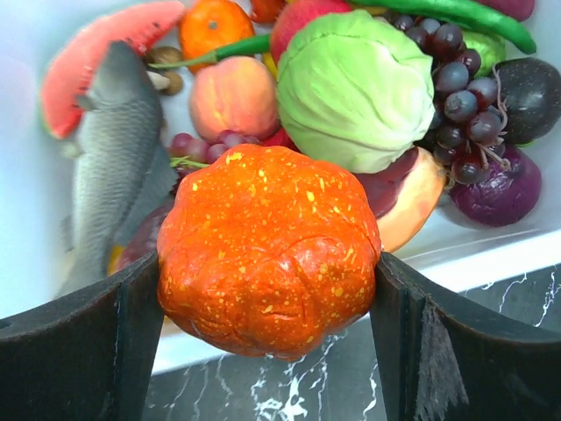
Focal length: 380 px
distance camera the spot at pixel (109, 347)
Report lengths in metres.
=> 0.09 m
In this picture, how far from the camera is the spot at pixel (111, 118) (metres)?
=> 0.27 m
closer to camera: the spot at pixel (238, 330) or the spot at pixel (90, 260)?
=> The spot at pixel (238, 330)
distance camera the spot at pixel (416, 260)
Report lengths in metres.
=> 0.29 m
How far is the spot at pixel (436, 111) from me, looking through this camera (metres)?
=> 0.25 m
What's the depth of the spot at pixel (508, 195) in this frame (metres)?
=> 0.29 m
